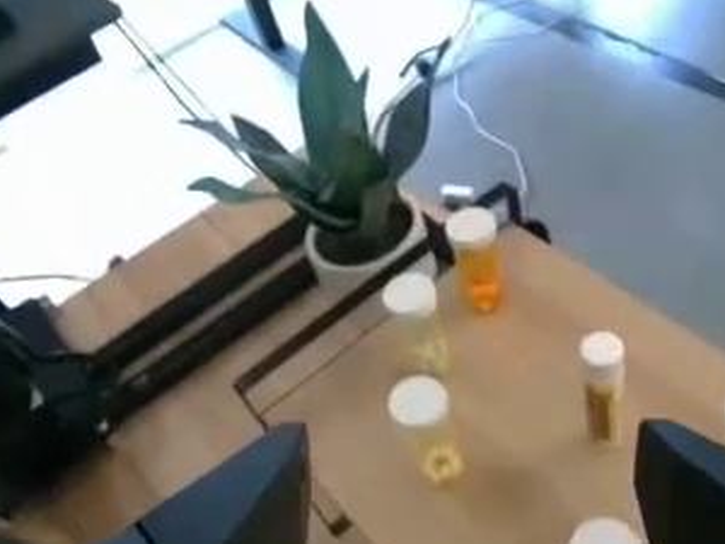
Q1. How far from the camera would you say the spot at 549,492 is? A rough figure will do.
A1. 0.36 m

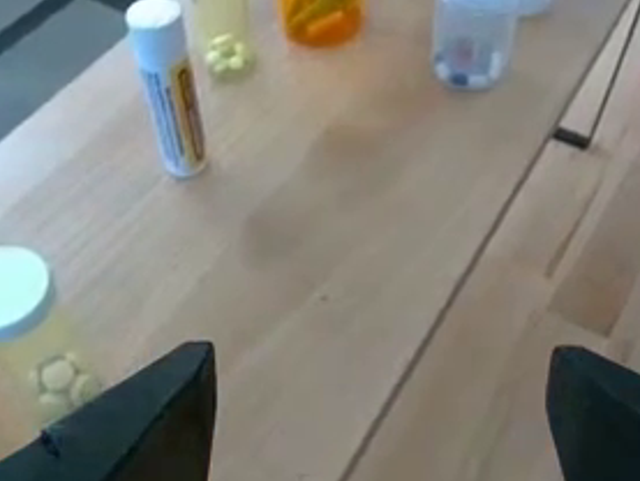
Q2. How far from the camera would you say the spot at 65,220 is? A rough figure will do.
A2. 0.29 m

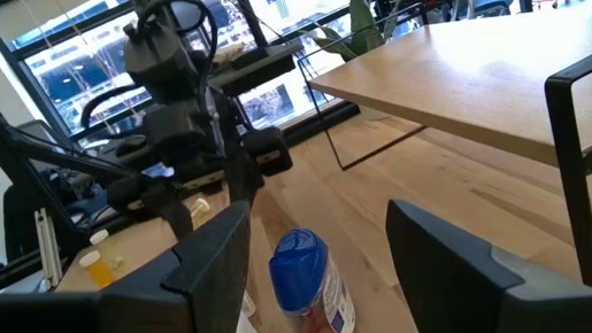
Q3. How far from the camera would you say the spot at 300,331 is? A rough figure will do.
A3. 0.27 m

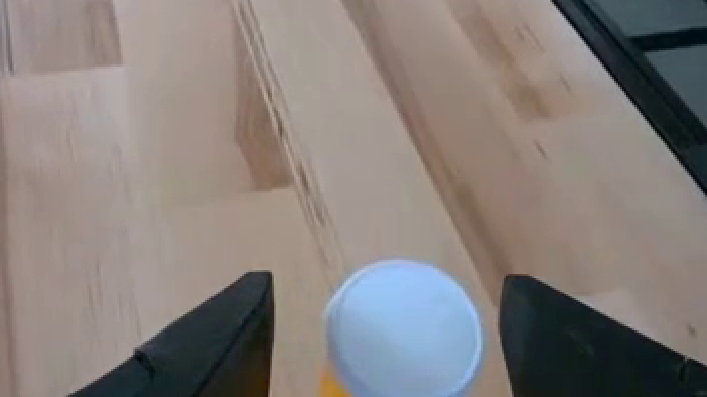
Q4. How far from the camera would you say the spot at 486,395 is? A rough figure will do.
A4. 0.17 m

